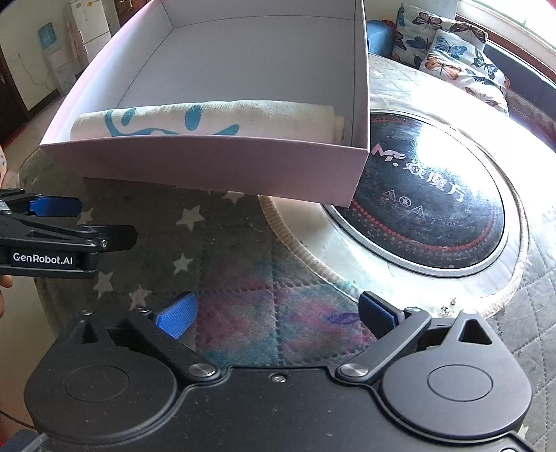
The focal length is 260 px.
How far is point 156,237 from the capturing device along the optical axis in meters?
0.198

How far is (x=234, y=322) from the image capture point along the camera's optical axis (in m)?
0.161

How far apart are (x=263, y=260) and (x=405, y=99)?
0.346m

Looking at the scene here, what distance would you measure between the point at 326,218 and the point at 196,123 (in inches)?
4.83

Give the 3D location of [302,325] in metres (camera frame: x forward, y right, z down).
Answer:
(0.159, 0.015, 0.061)

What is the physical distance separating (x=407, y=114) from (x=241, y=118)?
27.0cm

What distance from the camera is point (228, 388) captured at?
5.0cm

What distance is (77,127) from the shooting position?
17.9 cm

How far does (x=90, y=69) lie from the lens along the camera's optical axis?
0.671ft

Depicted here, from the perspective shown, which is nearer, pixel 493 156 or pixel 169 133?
pixel 169 133

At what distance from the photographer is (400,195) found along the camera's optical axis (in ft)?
0.719

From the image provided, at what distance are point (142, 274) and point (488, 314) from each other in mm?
283

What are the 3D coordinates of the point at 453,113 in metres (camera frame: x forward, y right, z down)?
(0.321, 0.286, -0.192)

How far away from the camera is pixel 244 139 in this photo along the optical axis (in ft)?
0.454

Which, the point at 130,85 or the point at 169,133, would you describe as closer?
the point at 169,133

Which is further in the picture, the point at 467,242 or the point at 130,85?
the point at 130,85

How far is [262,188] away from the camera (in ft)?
0.643
